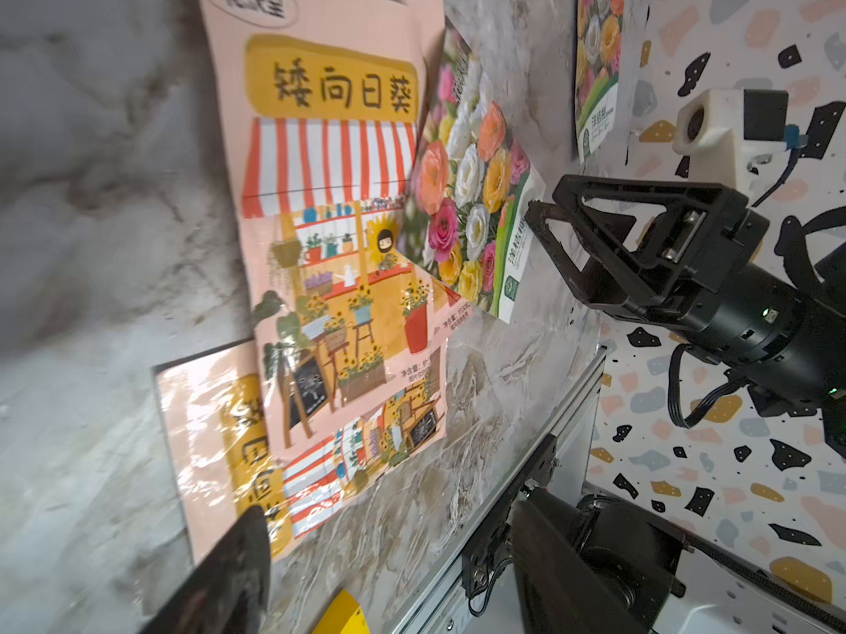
sideways alignment to the mixed-flower packet at (474, 186) (mm; count left as positive) = -52
up/down move to align with the mixed-flower packet at (474, 186) (tool frame) (mm; count down as positive) = -39
TCP approach distance the mixed-flower packet at (474, 186) (mm) = 193
